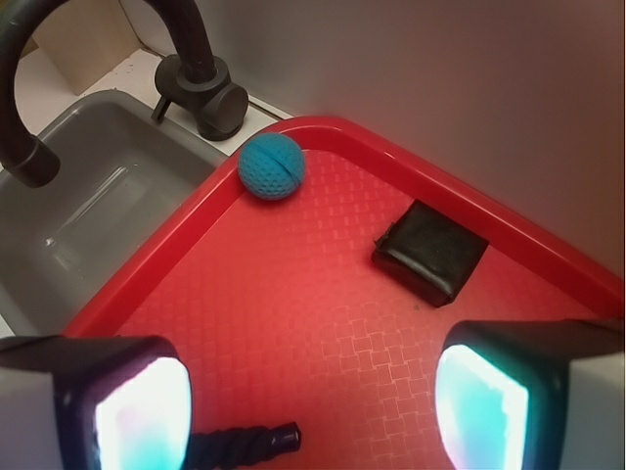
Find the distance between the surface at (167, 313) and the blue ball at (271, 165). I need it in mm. 104
